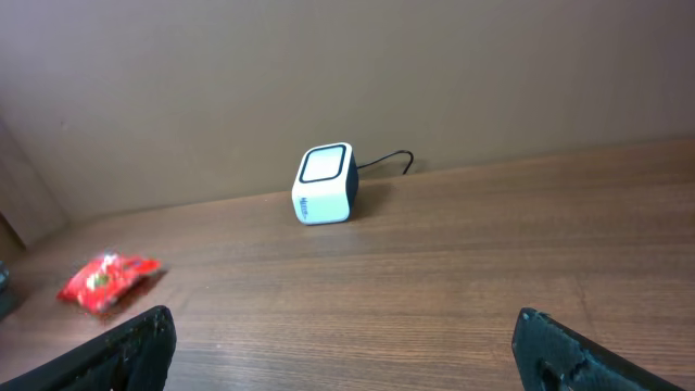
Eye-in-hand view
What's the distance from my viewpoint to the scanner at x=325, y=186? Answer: 523 mm
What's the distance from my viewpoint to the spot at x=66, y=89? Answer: 734 mm
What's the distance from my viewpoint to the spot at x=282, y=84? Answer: 617 mm
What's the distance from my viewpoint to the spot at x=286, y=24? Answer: 566 mm
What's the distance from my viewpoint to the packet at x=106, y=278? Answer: 500 mm
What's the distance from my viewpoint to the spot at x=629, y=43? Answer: 469 mm
